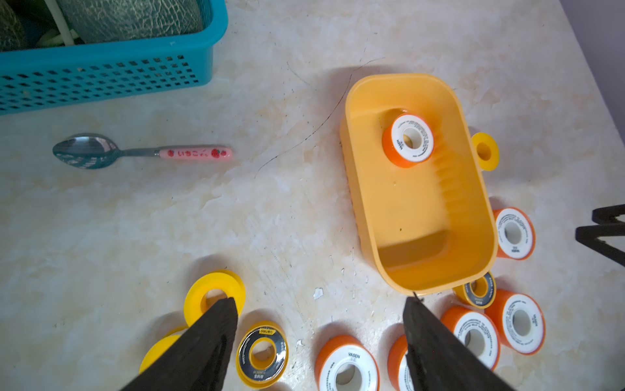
Suppose you drive the end effector forward by 200 mm. Would you still come up short of the orange spool near (515, 312)?
Nope

Suppose you drive the end effector forward by 500 mm. Would you still come up short of the yellow spool near (487, 148)?
Nope

Suppose you drive the end effector forward by 400 mm. Would you still come up short of the pink-handled spoon near (90, 151)?
Nope

In the photo, does the yellow spool near (487, 148) appear to the left of the hand?
Nope

gripper has to go right for the pink-handled spoon near (90, 151)?
Nope

Does the end effector need a leftward or rightward shift to align with the orange spool near (515, 312)?
Right

